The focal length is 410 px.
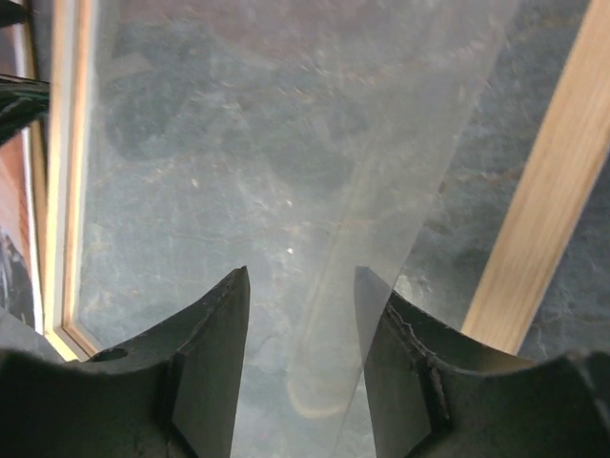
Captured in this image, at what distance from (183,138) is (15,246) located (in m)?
0.29

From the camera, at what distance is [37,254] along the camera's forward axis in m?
0.39

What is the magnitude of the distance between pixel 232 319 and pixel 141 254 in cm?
20.8

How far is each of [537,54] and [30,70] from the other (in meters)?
0.39

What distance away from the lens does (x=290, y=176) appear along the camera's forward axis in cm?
20.4

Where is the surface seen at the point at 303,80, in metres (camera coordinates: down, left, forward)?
(-0.069, 0.001, 0.192)

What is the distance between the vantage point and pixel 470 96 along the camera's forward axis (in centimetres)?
15.0

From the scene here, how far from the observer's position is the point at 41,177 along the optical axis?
36.9 cm

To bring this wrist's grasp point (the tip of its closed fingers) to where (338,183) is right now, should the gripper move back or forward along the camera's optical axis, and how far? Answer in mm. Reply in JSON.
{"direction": "forward", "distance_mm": 38}

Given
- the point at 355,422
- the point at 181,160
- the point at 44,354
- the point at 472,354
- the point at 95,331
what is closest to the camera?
the point at 472,354

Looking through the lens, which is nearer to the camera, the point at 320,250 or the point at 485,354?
the point at 485,354

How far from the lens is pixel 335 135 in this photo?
186 mm

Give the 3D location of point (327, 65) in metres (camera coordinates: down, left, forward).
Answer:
(-0.073, -0.010, 0.184)

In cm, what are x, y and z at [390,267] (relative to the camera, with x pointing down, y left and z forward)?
(1.7, -3.7, 17.8)

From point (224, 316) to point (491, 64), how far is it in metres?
0.12

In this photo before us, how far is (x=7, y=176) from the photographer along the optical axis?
414 millimetres

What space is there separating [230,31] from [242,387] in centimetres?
19.9

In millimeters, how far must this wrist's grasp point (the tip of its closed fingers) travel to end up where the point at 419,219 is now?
55

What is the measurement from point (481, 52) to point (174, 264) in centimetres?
21.0

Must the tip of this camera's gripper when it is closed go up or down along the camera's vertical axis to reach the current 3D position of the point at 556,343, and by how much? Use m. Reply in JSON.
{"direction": "down", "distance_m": 0.023}

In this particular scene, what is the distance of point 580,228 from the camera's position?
0.14 m

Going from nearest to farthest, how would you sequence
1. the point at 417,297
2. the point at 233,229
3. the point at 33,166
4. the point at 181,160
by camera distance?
the point at 417,297 < the point at 233,229 < the point at 181,160 < the point at 33,166

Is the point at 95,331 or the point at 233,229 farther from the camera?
the point at 95,331

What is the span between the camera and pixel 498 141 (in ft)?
0.48

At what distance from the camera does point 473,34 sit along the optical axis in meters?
0.15

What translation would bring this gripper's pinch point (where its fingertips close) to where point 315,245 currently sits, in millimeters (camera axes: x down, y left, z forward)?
(-9, -6, 50)
